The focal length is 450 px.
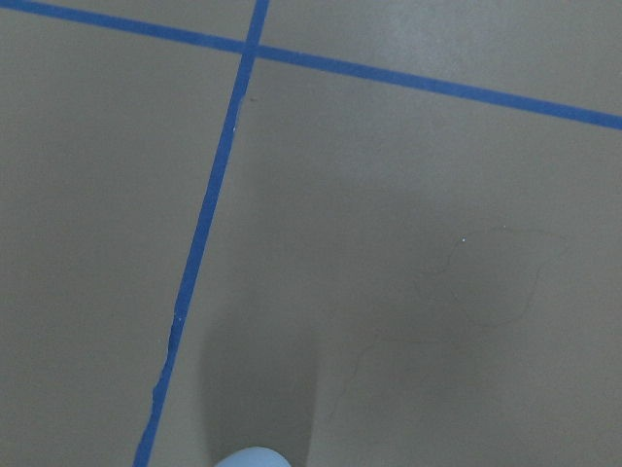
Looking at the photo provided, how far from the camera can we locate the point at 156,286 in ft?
1.049

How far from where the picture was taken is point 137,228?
0.324 meters

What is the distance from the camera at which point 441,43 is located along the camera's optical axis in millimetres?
328

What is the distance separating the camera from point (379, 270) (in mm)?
314

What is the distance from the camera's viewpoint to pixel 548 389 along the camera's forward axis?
30.3 centimetres

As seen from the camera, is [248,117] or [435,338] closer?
[435,338]

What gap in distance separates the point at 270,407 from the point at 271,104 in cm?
21.5

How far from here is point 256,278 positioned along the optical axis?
0.317 meters

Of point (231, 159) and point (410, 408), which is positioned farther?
point (231, 159)

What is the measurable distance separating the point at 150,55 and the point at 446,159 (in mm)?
233

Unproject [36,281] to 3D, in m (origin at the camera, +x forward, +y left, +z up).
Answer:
(0.324, 0.199, -0.036)

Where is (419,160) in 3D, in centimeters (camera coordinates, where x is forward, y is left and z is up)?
(32.1, -7.7, 5.1)

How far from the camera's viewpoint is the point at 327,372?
1.015 ft

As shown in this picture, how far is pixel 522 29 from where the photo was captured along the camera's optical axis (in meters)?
0.327

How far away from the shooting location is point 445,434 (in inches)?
11.91

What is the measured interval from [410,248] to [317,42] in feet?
0.546

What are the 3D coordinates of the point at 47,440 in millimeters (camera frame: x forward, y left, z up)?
(313, 185, -146)

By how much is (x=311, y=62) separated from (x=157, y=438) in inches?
11.37

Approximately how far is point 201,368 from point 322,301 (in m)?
0.096

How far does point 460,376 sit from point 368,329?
0.227 feet
